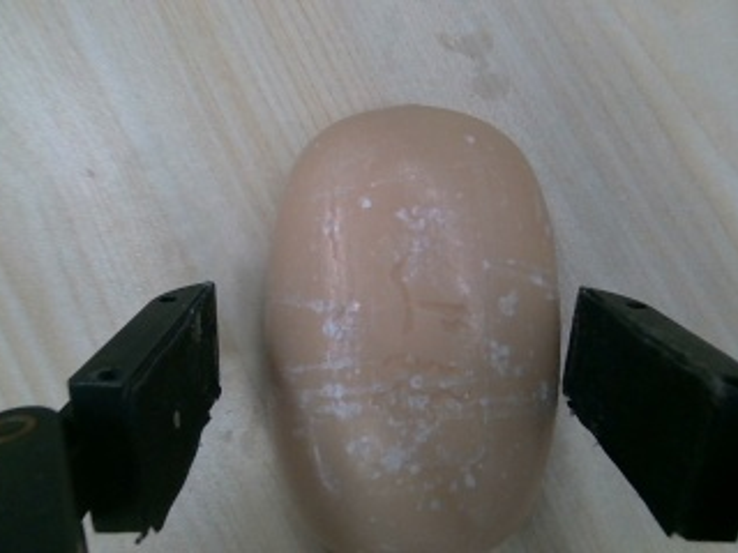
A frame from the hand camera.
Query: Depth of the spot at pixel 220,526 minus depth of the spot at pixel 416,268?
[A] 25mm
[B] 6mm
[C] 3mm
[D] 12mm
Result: A
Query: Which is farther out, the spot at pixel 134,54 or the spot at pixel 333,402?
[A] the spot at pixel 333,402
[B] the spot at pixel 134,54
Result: B
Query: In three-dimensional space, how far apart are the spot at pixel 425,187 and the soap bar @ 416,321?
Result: 24mm.
